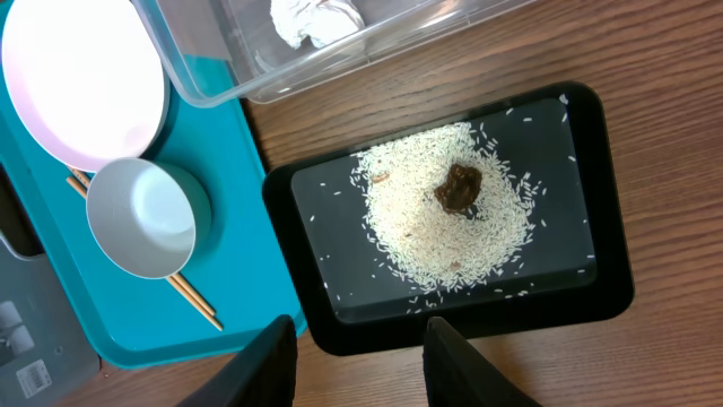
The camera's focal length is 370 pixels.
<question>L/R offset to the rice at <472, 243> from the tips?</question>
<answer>Looks like 101 mm to the right.</answer>
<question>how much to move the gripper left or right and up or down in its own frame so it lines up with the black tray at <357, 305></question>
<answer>It's 2 mm to the left and 178 mm down in the gripper's frame.</answer>
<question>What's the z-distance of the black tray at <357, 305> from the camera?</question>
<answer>Roughly 371 mm from the viewpoint.</answer>
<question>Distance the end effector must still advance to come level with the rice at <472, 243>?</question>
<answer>Estimated 212 mm.</answer>
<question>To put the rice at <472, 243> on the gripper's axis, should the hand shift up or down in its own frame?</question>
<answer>In the end effector's frame, the vertical direction toward the rice at <472, 243> is down.</answer>
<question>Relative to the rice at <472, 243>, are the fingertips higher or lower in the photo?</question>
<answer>The fingertips are lower in the photo.</answer>
